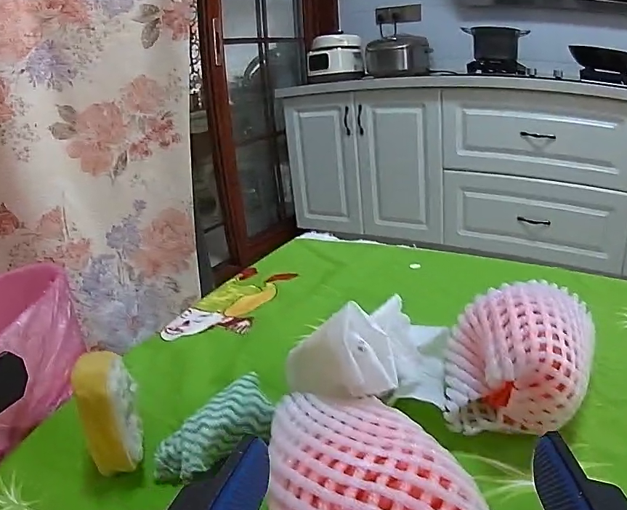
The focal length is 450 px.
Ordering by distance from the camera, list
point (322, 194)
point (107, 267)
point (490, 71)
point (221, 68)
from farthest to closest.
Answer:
point (322, 194) → point (221, 68) → point (490, 71) → point (107, 267)

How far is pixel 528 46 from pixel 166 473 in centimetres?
215.4

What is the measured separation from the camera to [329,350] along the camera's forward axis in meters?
0.217

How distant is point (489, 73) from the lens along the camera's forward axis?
1.543 meters

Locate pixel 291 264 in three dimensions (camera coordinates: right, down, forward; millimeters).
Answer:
(-24, 10, 493)

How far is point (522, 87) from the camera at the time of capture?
54.24 inches

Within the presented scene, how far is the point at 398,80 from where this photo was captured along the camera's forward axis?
5.431 feet

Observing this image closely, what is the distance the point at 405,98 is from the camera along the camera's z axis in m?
1.675

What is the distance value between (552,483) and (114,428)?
22.4 centimetres

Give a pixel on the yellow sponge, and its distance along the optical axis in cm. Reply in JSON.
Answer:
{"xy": [109, 412], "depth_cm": 22.1}

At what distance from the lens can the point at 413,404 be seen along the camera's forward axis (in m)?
0.253

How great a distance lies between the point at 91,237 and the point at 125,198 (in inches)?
3.47

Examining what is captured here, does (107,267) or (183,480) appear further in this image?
(107,267)

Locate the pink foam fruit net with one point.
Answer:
(374, 507)

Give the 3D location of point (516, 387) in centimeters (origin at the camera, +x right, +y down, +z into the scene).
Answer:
(10.0, 6.5, 20.0)

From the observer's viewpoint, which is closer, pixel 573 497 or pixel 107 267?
pixel 573 497

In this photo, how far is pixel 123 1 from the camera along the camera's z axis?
0.592 meters

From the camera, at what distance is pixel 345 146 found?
1.916m

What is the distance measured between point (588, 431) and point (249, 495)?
20.7cm
